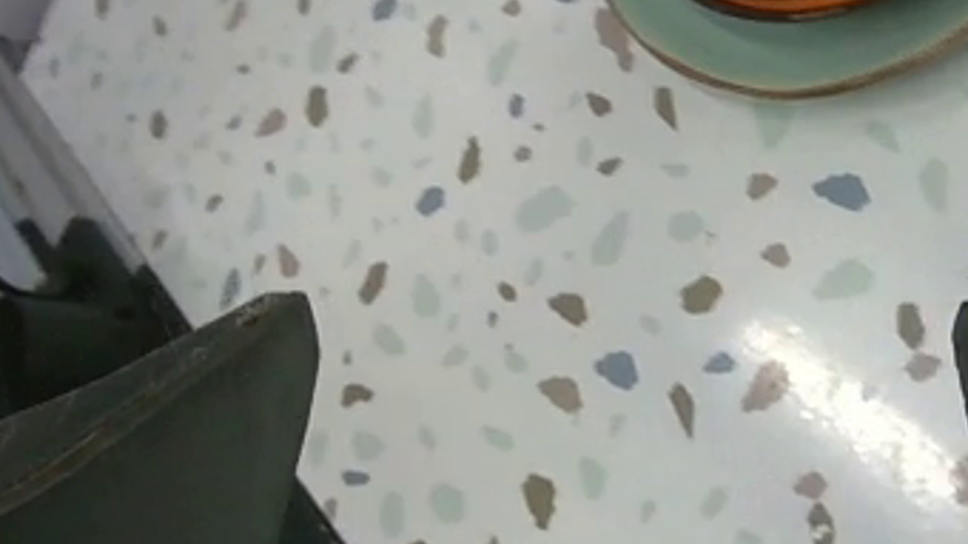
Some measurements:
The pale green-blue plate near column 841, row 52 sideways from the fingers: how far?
Right by 6.1 centimeters.
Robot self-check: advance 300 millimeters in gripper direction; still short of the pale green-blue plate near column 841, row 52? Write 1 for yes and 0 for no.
0
